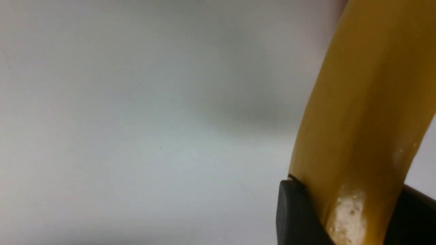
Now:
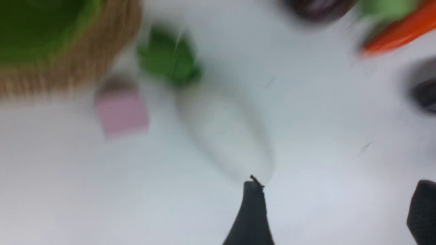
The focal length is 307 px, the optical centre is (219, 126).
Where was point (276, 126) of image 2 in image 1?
out of view
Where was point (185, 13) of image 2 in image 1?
out of view
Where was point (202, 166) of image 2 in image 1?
out of view
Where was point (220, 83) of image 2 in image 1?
out of view
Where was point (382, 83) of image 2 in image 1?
out of view
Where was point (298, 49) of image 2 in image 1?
out of view
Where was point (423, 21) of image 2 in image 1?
out of view
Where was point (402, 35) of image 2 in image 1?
out of view
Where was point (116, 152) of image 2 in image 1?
out of view
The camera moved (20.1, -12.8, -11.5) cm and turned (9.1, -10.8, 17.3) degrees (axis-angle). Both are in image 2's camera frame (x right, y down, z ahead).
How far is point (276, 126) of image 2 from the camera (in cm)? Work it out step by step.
Same point in image 1: out of view, so can't triangulate
Depth by eye ≈ 33.2 cm
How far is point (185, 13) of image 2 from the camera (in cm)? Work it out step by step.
Same point in image 1: out of view, so can't triangulate
Depth by eye ≈ 29.4 cm
